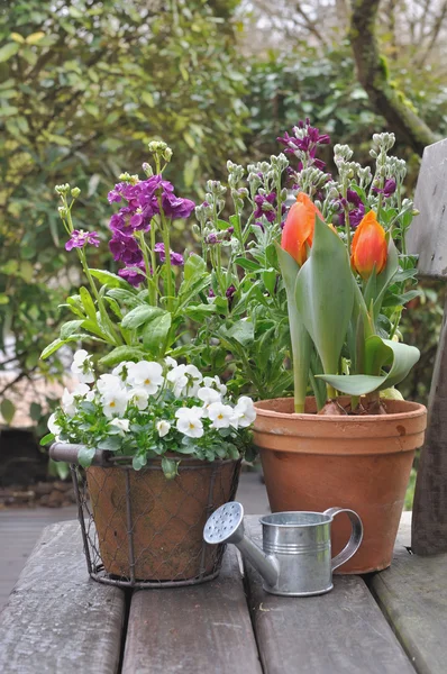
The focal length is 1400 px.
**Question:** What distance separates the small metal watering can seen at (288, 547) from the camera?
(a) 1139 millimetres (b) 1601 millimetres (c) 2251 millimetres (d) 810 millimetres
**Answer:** (a) 1139 millimetres

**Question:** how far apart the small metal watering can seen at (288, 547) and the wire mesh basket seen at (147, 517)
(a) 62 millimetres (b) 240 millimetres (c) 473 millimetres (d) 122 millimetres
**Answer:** (d) 122 millimetres

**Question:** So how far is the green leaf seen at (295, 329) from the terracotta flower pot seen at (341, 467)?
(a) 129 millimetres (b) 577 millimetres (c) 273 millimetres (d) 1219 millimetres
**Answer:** (a) 129 millimetres

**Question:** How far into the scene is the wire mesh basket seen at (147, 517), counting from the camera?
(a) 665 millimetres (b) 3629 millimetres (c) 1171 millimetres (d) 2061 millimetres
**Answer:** (c) 1171 millimetres

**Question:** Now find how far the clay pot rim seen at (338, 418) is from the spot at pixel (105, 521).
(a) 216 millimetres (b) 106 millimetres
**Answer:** (a) 216 millimetres

